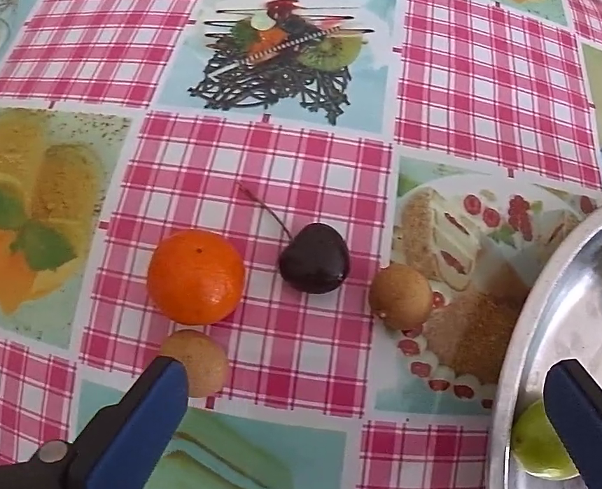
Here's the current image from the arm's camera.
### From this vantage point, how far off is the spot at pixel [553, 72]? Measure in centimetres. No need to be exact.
Roughly 22 cm.

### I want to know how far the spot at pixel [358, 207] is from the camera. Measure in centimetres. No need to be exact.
Roughly 19 cm.

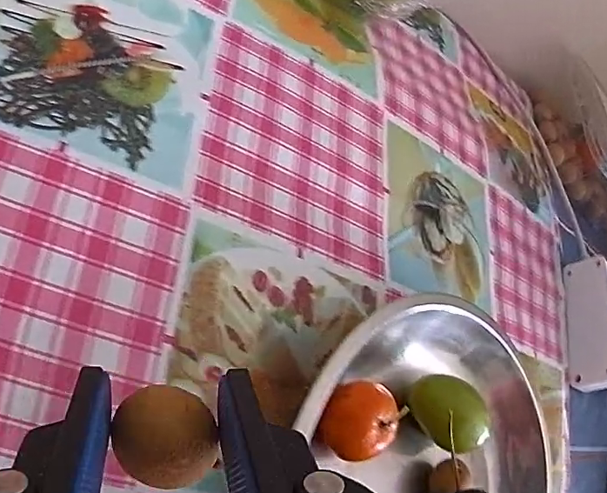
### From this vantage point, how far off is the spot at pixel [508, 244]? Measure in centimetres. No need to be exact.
Roughly 41 cm.

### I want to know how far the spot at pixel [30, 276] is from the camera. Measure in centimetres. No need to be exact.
Roughly 18 cm.

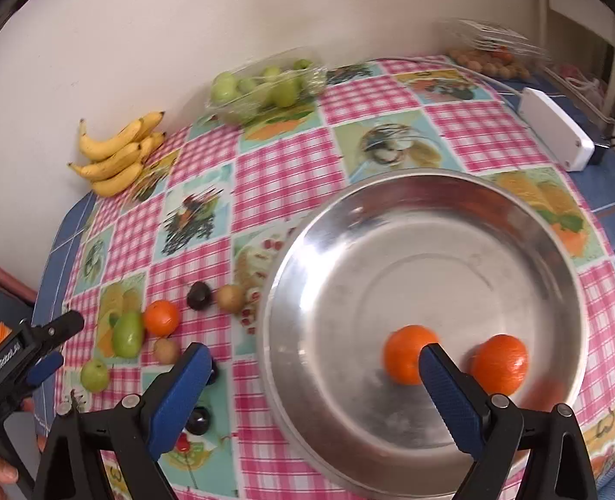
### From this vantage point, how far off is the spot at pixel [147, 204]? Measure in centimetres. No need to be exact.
Roughly 35 cm.

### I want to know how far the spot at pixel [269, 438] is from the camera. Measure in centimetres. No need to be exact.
Roughly 16 cm.

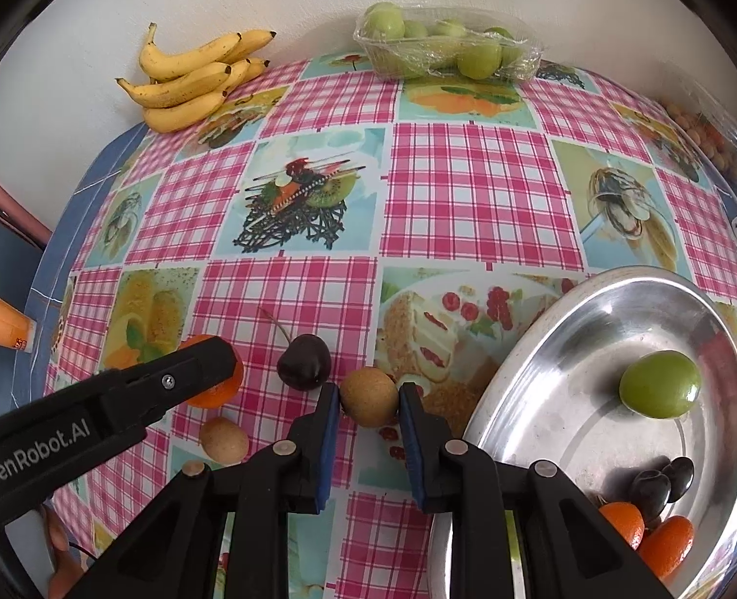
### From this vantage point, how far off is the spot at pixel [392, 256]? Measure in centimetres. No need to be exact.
Roughly 17 cm.

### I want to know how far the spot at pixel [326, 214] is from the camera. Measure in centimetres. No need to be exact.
Roughly 19 cm.

